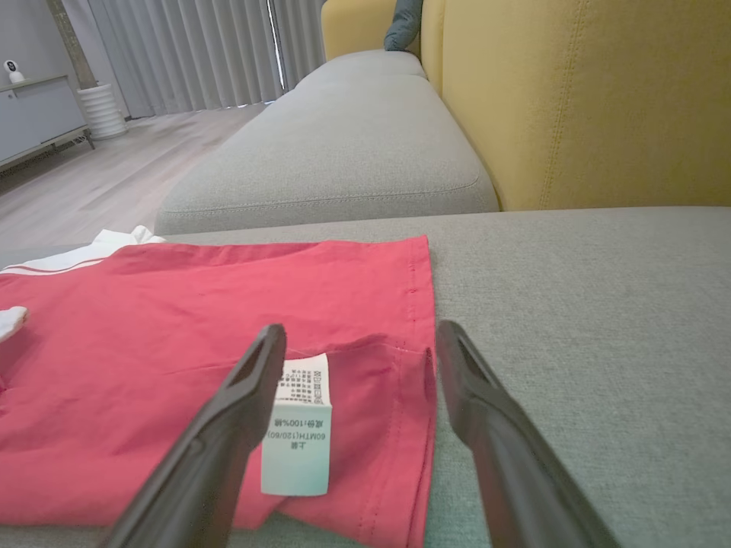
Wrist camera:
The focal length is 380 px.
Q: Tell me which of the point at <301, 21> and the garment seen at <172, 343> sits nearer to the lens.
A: The garment seen at <172, 343> is closer.
